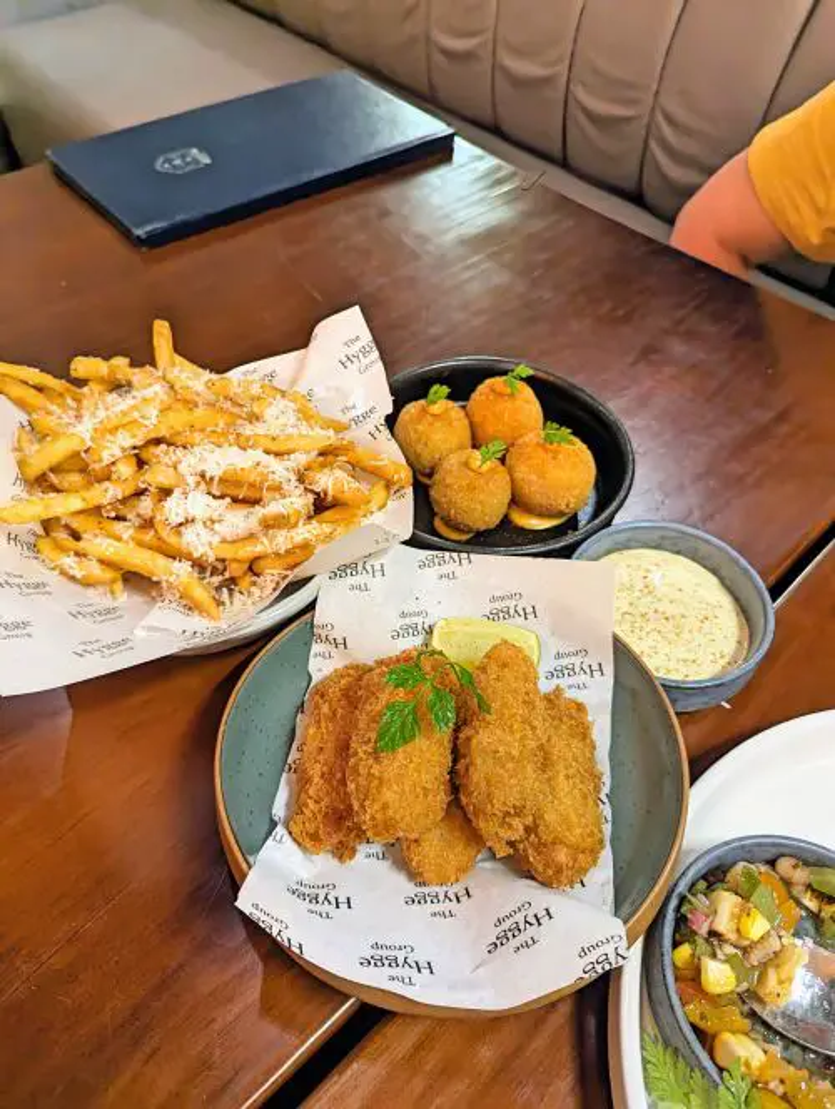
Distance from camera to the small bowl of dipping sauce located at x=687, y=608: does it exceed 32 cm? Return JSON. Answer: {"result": true}
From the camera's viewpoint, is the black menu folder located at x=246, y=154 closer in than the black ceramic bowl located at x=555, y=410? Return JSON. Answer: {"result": false}
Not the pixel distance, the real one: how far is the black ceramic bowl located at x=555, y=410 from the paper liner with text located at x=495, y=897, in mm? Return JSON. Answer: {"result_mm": 305}
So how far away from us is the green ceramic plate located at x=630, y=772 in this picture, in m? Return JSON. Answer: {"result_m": 0.565}
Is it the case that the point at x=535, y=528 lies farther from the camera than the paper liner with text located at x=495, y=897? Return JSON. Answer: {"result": true}
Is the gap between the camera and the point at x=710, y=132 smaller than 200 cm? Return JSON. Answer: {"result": true}
